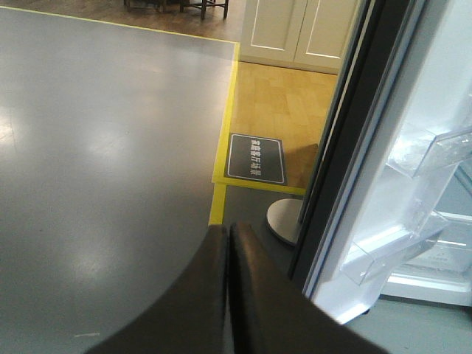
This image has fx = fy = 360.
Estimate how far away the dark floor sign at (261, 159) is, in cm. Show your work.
True size ~ 28.8 cm
Opposite edges: (228, 155), (283, 162)
Apparent size = sqrt((283 - 228)**2 + (162 - 155)**2) = 55 px
Distance from the camera = focal length * true size / apparent size = 360 * 28.8 / 55 = 188.5 cm
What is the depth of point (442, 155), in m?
0.625
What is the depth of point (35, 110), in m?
2.069
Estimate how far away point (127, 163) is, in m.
1.736
